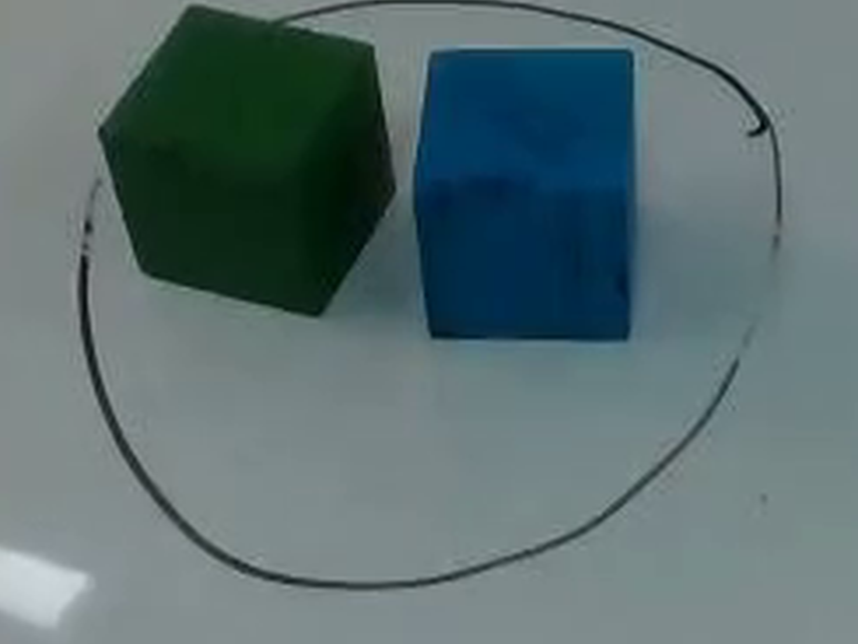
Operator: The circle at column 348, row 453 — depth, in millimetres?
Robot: about 504 mm
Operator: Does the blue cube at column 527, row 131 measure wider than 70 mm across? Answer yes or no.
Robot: no
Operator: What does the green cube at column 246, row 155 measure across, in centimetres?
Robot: about 7.5 cm
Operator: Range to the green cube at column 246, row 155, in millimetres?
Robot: about 494 mm
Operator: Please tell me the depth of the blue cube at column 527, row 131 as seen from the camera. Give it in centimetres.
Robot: about 49.3 cm
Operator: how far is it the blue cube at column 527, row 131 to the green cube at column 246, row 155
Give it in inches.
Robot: about 2.6 in
